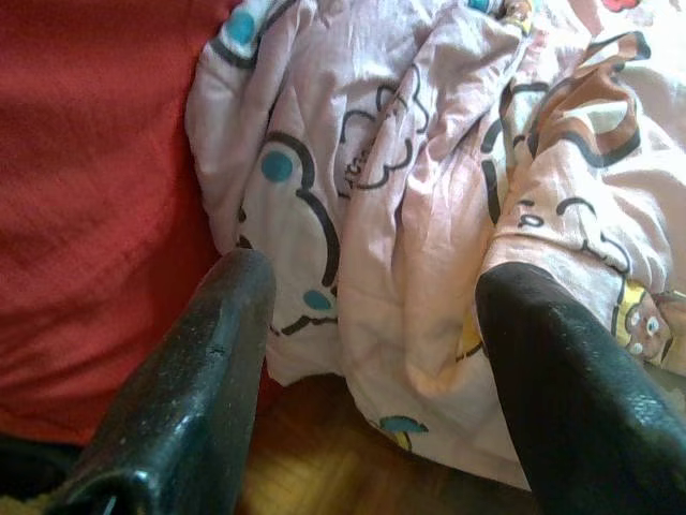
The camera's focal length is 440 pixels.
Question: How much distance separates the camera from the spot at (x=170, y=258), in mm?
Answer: Approx. 416 mm

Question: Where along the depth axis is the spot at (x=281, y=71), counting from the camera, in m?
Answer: Approx. 0.351 m

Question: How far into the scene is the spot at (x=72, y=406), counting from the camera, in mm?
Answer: Approx. 410 mm

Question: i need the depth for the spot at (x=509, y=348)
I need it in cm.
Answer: Approx. 8.7 cm

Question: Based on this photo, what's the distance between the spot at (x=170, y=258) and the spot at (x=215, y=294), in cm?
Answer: Approx. 36.8 cm

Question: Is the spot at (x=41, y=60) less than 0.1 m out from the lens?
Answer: No

